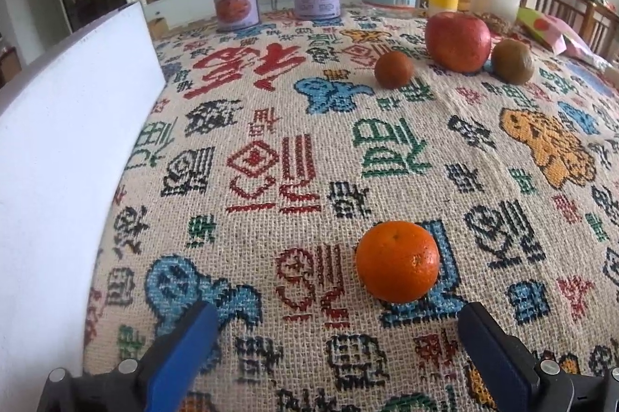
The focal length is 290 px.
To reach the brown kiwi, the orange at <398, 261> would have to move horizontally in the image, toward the right.
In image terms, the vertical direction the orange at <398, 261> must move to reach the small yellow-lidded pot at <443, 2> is up.
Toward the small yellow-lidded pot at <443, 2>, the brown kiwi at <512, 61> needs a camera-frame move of 0.9 centimetres to the left, 17.3 centimetres up and 11.1 centimetres forward.
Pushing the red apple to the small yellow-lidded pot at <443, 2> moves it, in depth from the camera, farther
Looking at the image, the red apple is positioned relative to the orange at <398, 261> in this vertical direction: up.
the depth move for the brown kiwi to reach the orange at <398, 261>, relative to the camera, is closer
